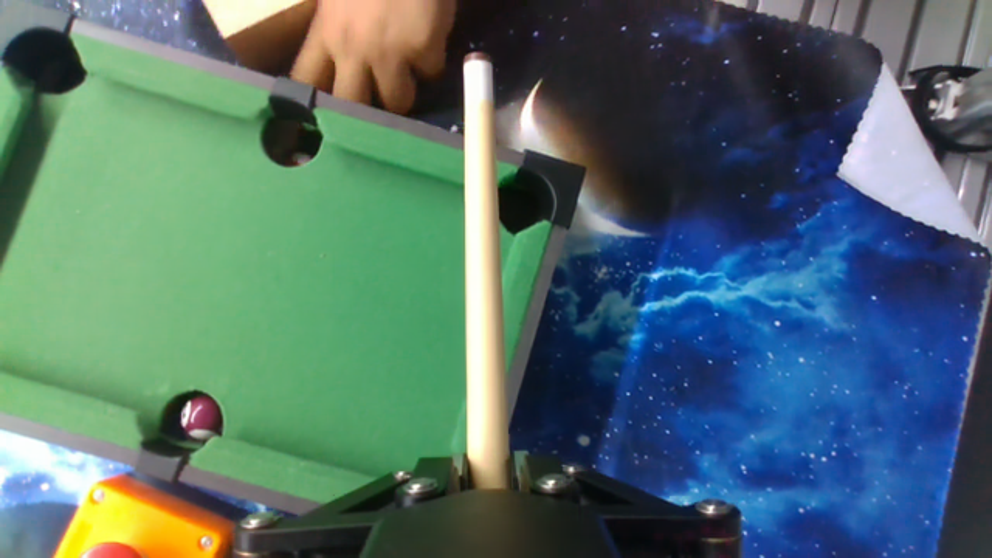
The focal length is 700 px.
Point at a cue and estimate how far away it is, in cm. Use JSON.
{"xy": [487, 423], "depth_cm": 16.4}
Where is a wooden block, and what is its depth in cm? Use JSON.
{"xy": [264, 25], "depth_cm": 42.7}
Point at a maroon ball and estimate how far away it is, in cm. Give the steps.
Position in the image: (202, 419)
Endpoints: (193, 399), (210, 437)
Apparent size = √((210 - 193)² + (437 - 399)²) = 42 px
Actual size ≈ 2.4 cm
Distance from the camera = focal length × actual size / apparent size = 700 × 2.4 / 42 = 40.0 cm
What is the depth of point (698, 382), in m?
0.464
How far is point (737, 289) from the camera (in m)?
0.474
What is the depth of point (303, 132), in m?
0.426
